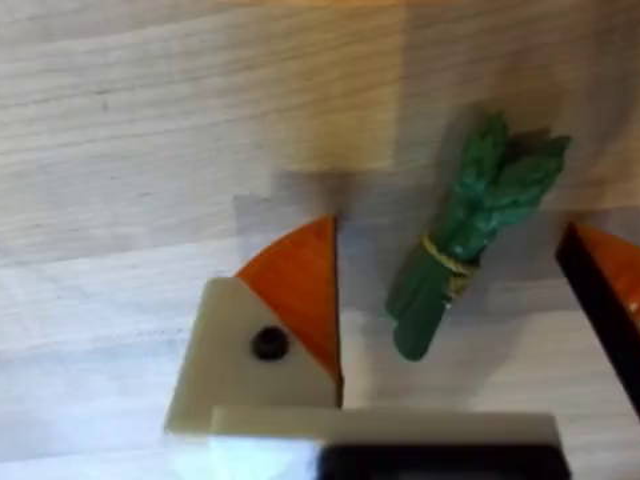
Query: Quick one: depth of the table seen at (x=108, y=160)?
Result: Approximately 17.5 centimetres.
Query: How far does the spot at (x=79, y=459) lie from the point of view of this shot?
Result: Approximately 27.6 centimetres.
Query: In this photo, does the vegetable seen at (x=468, y=234) lie less than 27 centimetres from the point the shot was taken from?
Result: Yep.
